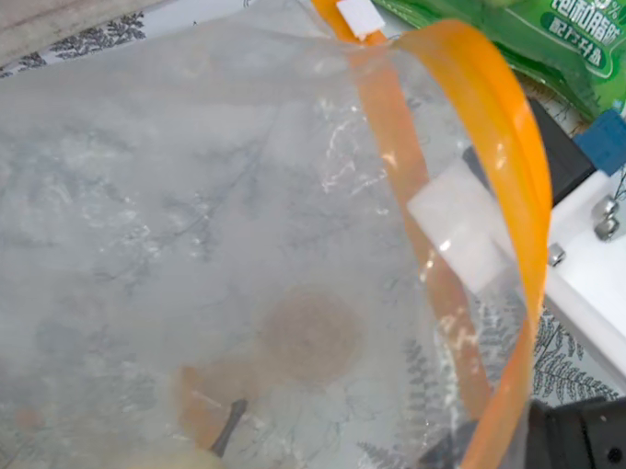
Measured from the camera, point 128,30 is 318 mm away.
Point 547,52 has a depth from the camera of 282 mm.
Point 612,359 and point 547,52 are 182 mm apart.
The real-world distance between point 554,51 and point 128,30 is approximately 189 mm.
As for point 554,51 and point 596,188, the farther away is point 554,51.
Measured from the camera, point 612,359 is 139 mm away.
